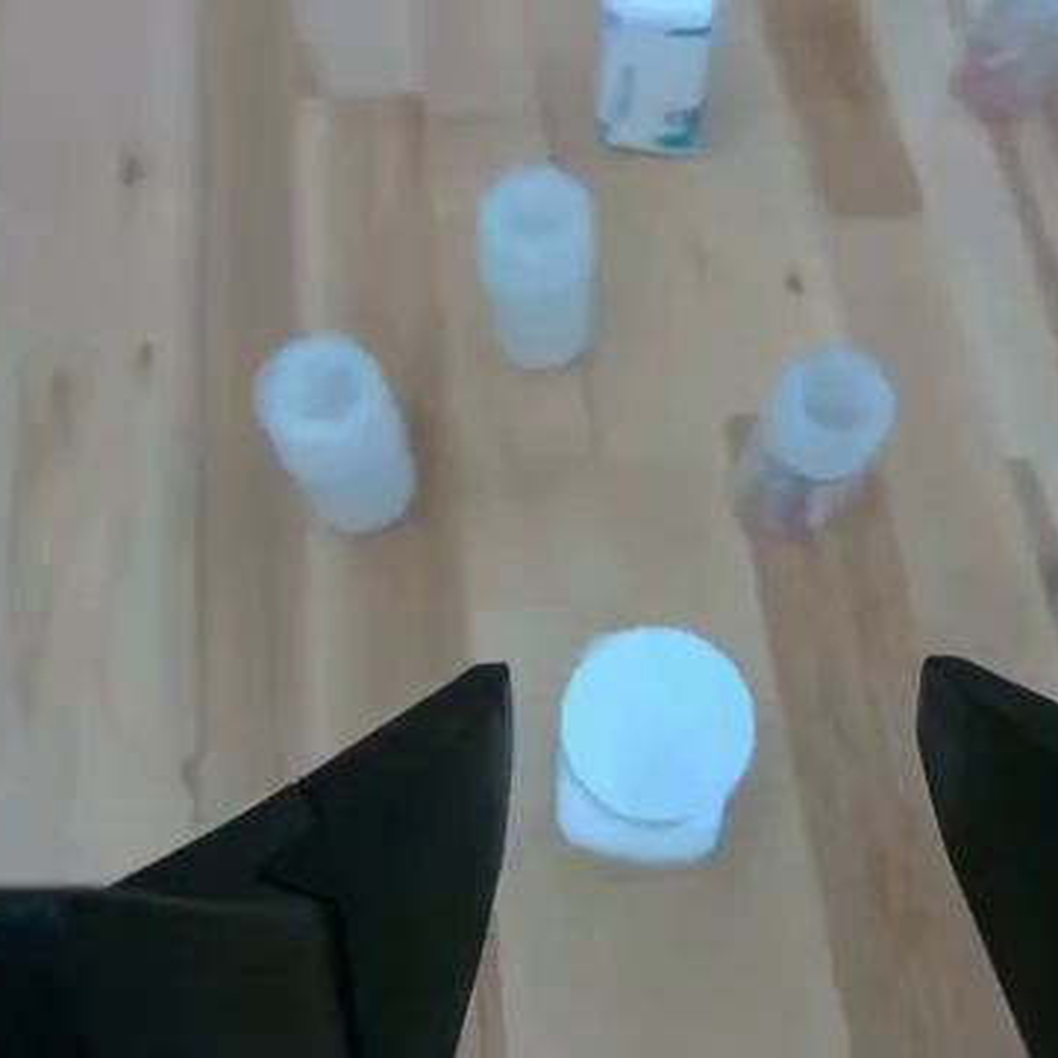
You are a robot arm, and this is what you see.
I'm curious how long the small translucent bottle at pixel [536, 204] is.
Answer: 2.5 inches.
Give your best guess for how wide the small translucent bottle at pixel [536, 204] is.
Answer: 1.3 inches.
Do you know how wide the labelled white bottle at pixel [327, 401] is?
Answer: 1.3 inches.
